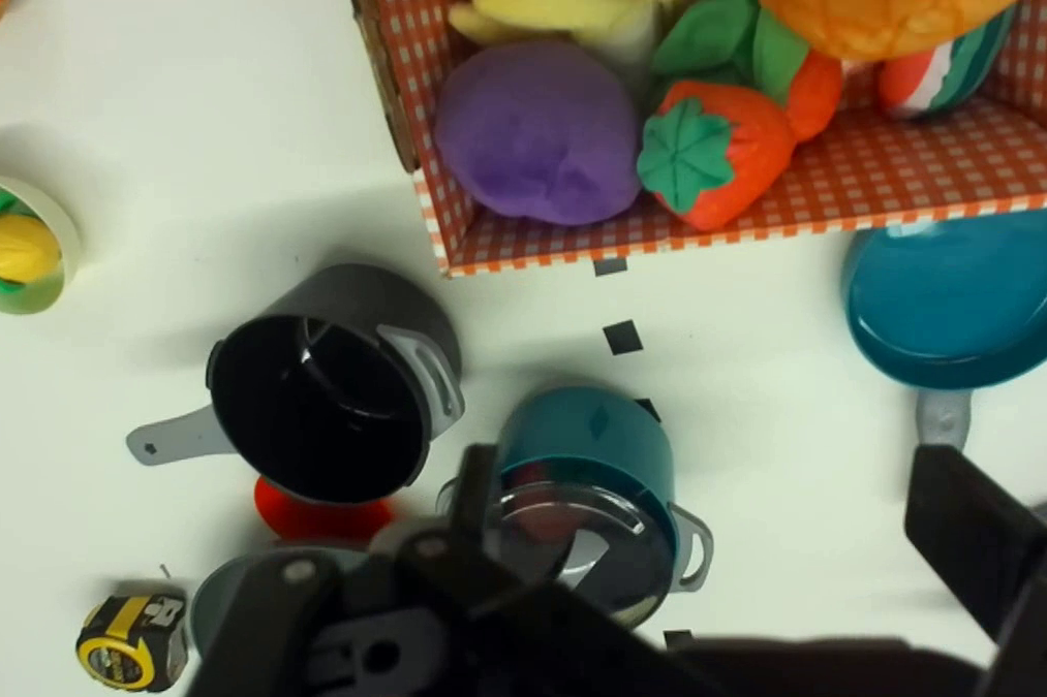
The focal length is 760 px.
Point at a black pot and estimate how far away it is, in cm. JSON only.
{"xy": [332, 373], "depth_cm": 45.3}
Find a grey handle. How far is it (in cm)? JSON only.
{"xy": [185, 437], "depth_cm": 41.0}
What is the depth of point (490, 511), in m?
0.131
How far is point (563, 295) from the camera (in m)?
0.422
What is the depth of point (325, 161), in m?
0.399
